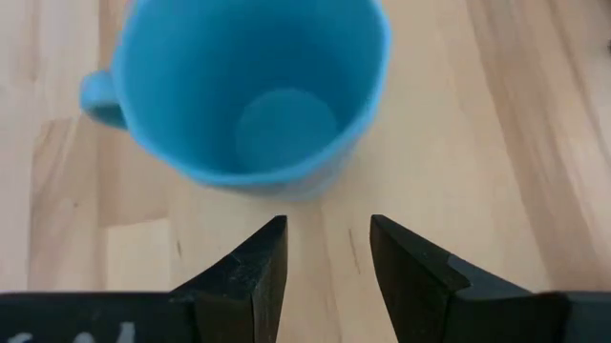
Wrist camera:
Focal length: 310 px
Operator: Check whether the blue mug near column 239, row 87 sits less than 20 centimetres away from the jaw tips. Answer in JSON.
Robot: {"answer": true}
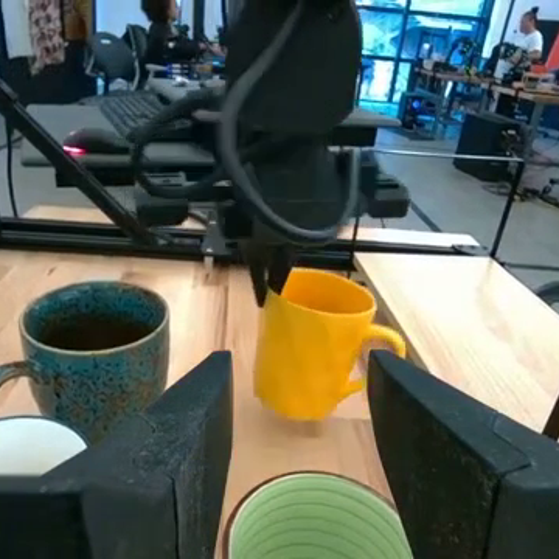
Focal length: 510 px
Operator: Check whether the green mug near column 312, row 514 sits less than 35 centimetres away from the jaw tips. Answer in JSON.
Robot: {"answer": true}
